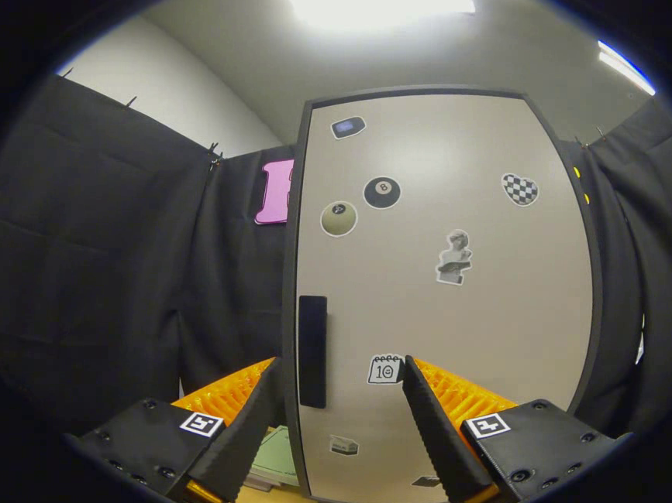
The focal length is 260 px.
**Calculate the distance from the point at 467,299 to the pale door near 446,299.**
about 2.4 centimeters

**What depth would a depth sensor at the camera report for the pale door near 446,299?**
about 23.2 centimeters

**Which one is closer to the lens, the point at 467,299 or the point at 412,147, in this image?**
the point at 467,299

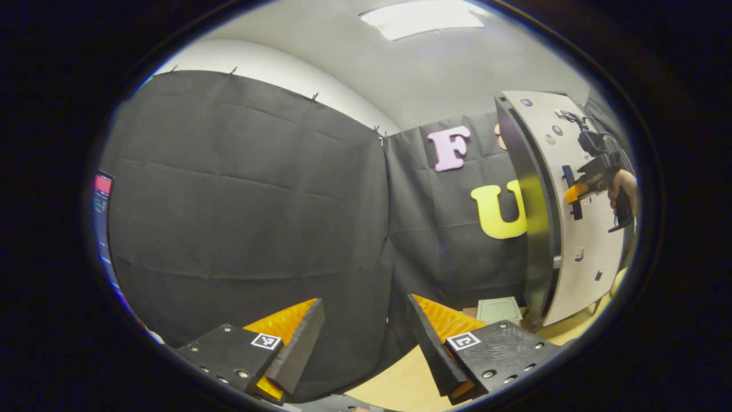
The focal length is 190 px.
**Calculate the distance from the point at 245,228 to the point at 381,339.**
about 102.3 centimeters

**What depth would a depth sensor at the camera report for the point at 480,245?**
about 82.4 centimeters

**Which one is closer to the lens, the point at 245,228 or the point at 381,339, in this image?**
the point at 245,228

